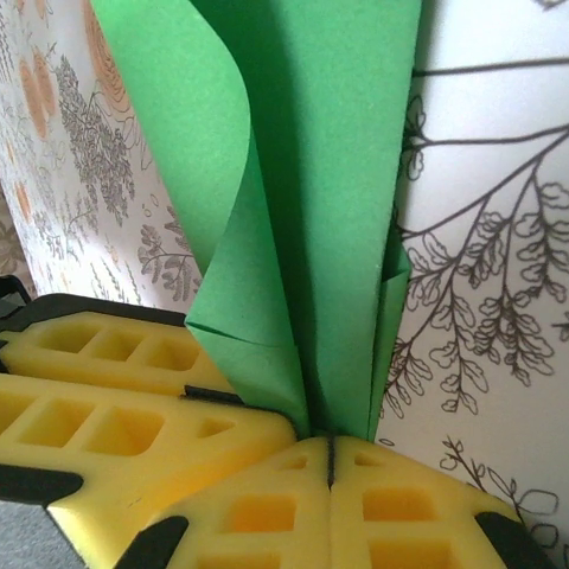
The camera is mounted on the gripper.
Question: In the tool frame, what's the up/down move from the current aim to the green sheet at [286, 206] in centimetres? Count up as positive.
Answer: +5.3

